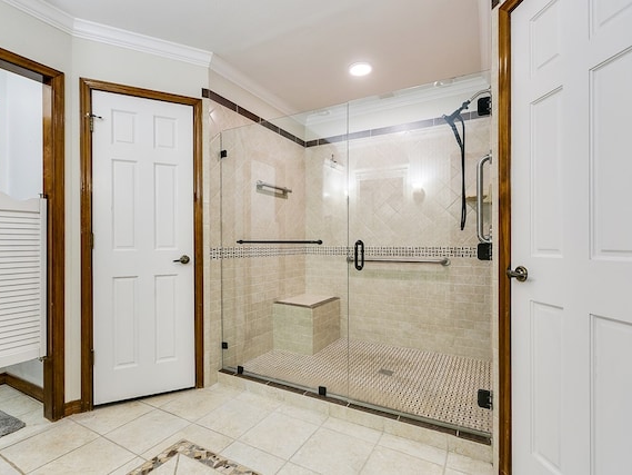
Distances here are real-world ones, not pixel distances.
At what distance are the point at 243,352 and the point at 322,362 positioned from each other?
64 centimetres

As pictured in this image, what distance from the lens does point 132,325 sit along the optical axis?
2165 mm

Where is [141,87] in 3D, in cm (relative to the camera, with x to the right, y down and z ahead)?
(-118, -102, 218)

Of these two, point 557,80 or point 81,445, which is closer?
point 557,80

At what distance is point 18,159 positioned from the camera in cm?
222

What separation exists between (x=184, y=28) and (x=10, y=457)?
2.58 meters

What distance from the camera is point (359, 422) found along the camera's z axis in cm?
189

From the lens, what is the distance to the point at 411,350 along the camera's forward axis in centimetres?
287

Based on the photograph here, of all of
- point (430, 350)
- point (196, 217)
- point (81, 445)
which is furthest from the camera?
point (430, 350)

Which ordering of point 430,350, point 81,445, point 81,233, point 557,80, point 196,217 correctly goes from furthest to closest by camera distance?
point 430,350, point 196,217, point 81,233, point 81,445, point 557,80

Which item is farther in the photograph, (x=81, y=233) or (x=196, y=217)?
(x=196, y=217)

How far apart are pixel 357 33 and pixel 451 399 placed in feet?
8.01

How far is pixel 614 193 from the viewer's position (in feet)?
3.05

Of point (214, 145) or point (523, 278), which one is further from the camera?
point (214, 145)

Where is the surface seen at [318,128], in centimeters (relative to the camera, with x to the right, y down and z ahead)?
(2, -99, 295)

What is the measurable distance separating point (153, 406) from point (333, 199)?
6.76ft

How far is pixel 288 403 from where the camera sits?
2.14 metres

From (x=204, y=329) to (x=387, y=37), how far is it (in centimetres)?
244

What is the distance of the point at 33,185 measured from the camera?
2.13 meters

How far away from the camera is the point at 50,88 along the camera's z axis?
1.89m

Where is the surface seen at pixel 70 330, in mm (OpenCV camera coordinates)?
(-1503, 571, 1964)

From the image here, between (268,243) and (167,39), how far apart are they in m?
1.69

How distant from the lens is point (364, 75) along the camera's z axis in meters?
2.77
